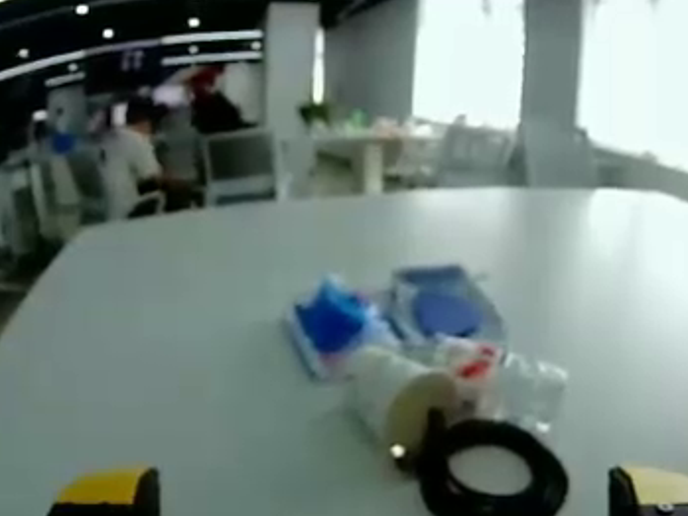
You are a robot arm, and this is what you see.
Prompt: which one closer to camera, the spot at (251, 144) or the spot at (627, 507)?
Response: the spot at (627, 507)

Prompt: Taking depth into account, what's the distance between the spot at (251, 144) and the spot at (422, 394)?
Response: about 2155 millimetres

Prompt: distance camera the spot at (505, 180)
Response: about 2552 millimetres

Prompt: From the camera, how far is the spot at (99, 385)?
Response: about 363 millimetres

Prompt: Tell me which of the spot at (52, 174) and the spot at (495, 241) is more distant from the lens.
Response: the spot at (52, 174)

